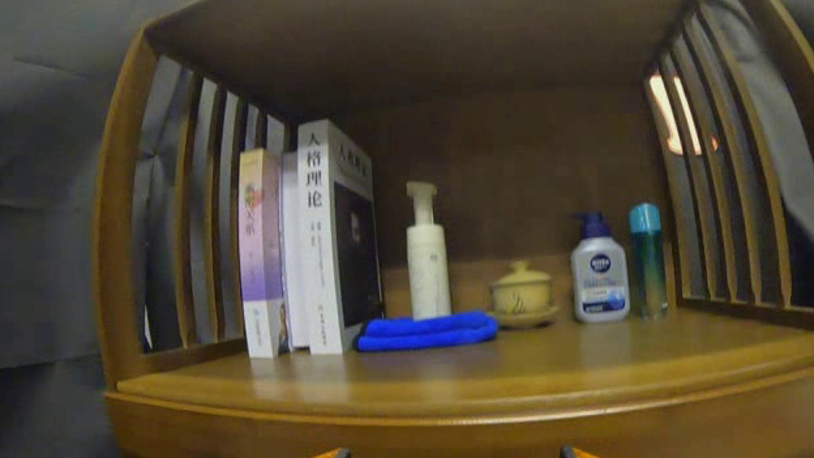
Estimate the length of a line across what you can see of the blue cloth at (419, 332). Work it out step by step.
Real size ≈ 13.2 cm
Edges: (359, 337), (497, 326)
Size in pixels = √((497 − 359)² + (337 − 326)²) = 138 px
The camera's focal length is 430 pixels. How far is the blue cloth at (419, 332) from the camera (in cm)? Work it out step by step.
Depth = focal length × real size ÷ size in pixels = 430 × 13.2 ÷ 138 = 41.1 cm
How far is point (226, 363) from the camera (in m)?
0.353
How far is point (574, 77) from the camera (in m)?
0.506
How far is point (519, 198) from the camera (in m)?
0.556
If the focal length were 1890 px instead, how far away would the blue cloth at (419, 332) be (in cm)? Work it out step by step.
Depth = focal length × real size ÷ size in pixels = 1890 × 13.2 ÷ 138 = 180.8 cm
